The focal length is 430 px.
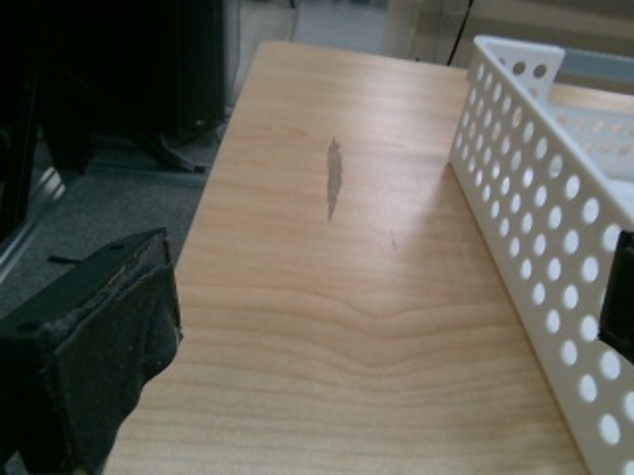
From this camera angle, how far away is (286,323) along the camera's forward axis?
18.3cm

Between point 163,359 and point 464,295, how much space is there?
0.16 m

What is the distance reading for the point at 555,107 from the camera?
0.28 metres

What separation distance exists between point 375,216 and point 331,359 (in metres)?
0.10

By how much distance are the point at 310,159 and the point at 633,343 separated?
225mm

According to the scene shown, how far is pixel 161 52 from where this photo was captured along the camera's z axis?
1131mm

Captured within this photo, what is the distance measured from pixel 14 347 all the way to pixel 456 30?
1.59 meters

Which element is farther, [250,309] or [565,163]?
[250,309]

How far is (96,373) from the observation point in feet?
0.21

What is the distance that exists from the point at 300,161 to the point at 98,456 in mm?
230

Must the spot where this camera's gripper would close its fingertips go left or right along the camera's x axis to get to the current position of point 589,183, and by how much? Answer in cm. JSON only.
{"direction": "right", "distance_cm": 7.9}

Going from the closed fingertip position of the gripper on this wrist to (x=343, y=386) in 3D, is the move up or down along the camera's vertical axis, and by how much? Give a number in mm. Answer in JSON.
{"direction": "down", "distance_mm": 55}

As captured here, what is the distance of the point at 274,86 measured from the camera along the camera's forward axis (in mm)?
364

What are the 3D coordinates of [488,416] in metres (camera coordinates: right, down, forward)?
(0.066, 0.069, 0.160)

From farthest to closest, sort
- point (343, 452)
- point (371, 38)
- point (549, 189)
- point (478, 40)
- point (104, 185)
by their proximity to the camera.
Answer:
point (371, 38), point (104, 185), point (478, 40), point (549, 189), point (343, 452)

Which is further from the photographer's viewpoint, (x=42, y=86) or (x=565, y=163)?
(x=42, y=86)

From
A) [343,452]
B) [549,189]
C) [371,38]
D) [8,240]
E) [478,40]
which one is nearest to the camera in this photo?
[343,452]

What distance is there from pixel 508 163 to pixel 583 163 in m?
0.06

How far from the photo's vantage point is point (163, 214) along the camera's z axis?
1.18 metres

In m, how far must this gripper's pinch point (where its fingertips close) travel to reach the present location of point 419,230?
0.14

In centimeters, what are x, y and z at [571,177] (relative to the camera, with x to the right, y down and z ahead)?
(9.7, -2.3, 15.7)

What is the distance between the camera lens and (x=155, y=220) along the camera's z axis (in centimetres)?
115.8

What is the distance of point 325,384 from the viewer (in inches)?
6.43

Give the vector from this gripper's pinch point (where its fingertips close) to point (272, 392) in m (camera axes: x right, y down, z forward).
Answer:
(-0.033, 0.055, 0.048)

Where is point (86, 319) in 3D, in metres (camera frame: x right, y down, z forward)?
(-0.033, 0.012, 0.063)

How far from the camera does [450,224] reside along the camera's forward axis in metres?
0.25

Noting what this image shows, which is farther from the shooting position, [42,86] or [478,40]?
[42,86]
